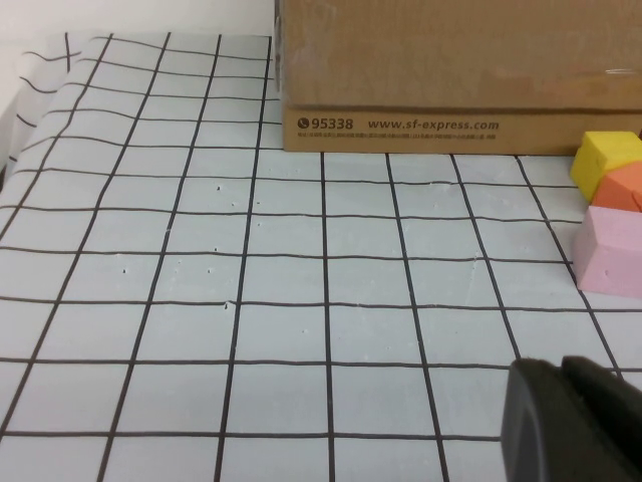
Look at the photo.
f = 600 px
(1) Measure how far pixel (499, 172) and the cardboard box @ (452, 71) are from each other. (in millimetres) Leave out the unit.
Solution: 85
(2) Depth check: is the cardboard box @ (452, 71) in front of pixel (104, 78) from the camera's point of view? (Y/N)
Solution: Y
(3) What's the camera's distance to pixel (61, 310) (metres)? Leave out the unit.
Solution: 0.332
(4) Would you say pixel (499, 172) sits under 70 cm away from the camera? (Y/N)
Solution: Y
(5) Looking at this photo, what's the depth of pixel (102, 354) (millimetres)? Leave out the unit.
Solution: 309
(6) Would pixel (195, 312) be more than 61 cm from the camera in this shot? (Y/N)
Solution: N
